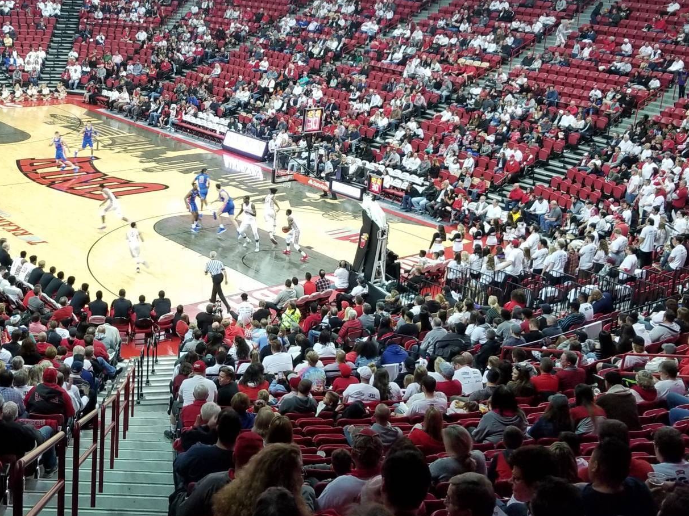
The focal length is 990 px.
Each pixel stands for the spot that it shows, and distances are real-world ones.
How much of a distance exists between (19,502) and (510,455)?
256 centimetres

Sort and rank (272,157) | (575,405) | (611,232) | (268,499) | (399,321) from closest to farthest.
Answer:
(268,499) → (575,405) → (399,321) → (611,232) → (272,157)

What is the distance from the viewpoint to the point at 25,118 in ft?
116

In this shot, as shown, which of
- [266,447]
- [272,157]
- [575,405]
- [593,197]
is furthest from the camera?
[272,157]

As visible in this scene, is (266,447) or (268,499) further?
(266,447)

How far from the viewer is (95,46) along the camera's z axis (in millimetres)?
41007

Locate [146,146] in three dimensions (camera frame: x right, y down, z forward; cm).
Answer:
(-674, -382, 3313)

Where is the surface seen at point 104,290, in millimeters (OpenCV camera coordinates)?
(-4918, 674, 19932)

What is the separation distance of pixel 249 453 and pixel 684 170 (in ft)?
66.0

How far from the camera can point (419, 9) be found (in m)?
37.9

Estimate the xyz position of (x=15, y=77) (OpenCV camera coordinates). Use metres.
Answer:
(-13.62, -7.49, 39.52)

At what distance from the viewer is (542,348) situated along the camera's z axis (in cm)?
1388

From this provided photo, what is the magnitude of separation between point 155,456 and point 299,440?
8.91 feet

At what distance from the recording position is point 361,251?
2043 cm

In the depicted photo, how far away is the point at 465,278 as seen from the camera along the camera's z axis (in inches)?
796

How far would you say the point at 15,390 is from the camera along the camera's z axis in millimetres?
8816

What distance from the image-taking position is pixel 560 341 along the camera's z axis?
14.7 m

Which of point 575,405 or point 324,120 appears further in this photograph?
point 324,120

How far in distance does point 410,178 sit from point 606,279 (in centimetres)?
1000

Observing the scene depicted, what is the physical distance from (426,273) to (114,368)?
8549 millimetres

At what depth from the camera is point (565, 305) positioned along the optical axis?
19.1m

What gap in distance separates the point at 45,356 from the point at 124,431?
4.77 ft
